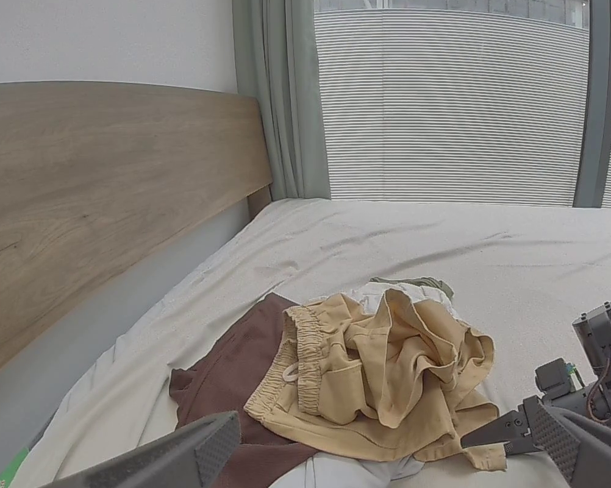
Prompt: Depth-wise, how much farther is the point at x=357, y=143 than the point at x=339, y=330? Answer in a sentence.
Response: The additional distance from the camera to the point at x=357, y=143, beyond the point at x=339, y=330, is 1.07 meters.

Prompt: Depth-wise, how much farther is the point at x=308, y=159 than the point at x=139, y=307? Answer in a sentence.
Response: The additional distance from the camera to the point at x=308, y=159, beyond the point at x=139, y=307, is 0.69 meters.

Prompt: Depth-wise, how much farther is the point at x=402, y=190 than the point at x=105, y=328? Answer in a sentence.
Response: The additional distance from the camera to the point at x=402, y=190, beyond the point at x=105, y=328, is 0.86 meters.

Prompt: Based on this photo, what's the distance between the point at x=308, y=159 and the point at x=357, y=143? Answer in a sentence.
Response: A straight line from the point at x=308, y=159 to the point at x=357, y=143 would be 0.25 meters long.

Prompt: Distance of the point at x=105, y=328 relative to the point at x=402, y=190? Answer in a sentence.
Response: A string stretched from the point at x=402, y=190 to the point at x=105, y=328 would measure 1.30 meters.

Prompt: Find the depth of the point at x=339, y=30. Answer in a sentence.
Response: In camera coordinates, the point at x=339, y=30 has a depth of 1.30 meters.

